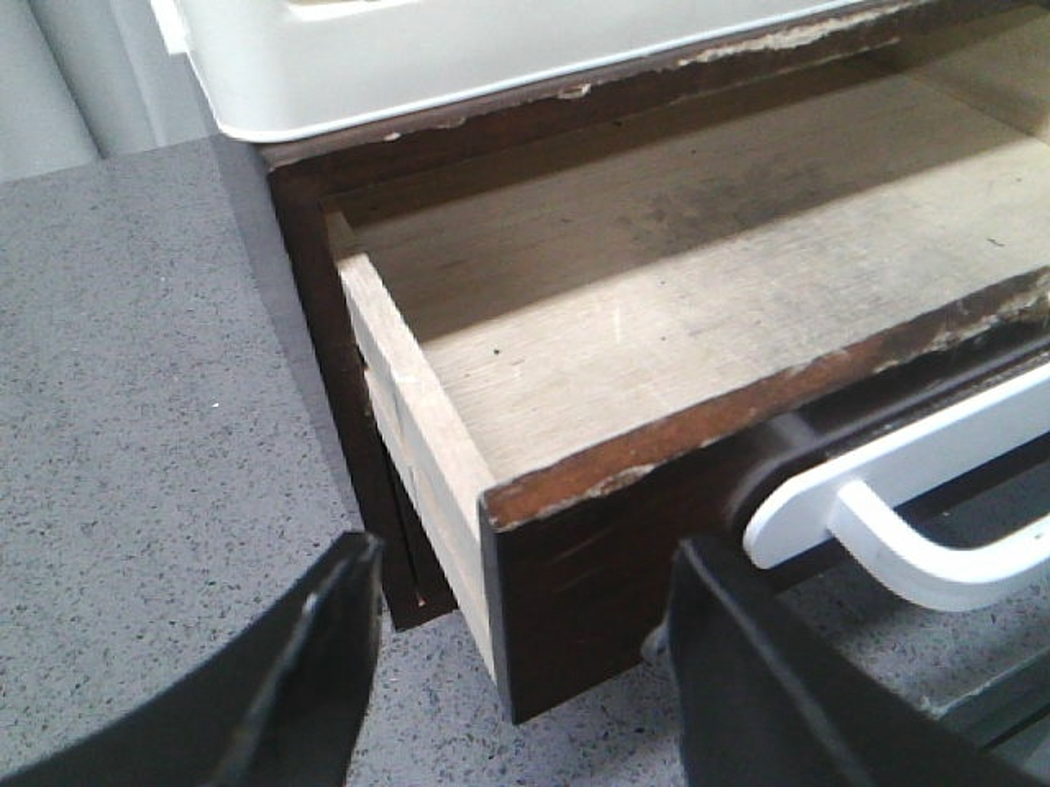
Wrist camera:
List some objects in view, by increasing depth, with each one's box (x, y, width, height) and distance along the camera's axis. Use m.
white plastic container: [151, 0, 709, 143], 0.188 m
dark wooden drawer cabinet: [264, 2, 786, 718], 0.284 m

